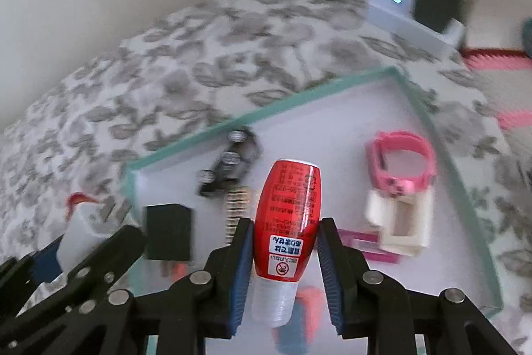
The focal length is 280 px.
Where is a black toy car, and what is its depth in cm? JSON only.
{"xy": [234, 162], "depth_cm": 23.1}
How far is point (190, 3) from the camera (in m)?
0.45
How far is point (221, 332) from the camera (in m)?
0.06
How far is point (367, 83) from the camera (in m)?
0.25
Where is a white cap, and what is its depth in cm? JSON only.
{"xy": [274, 297], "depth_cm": 11.4}
